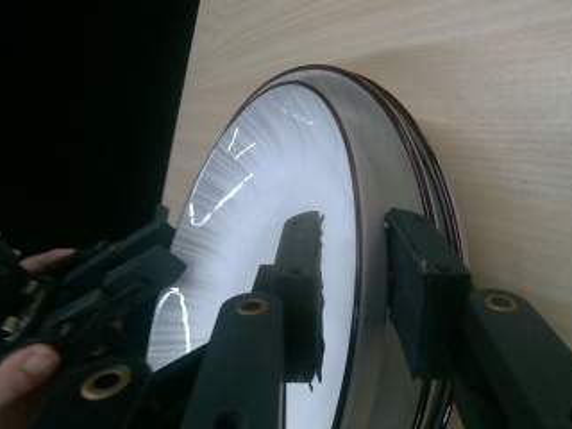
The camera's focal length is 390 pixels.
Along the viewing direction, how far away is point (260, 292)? It's 7.3 centimetres away.
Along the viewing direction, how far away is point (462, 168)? It's 13.4 centimetres away.
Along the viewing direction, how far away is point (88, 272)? It's 25.1 centimetres away.
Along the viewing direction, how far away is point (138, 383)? It's 5.8 centimetres away.
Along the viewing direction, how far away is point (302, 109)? It's 17.6 centimetres away.
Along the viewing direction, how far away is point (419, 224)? It's 8.8 centimetres away.
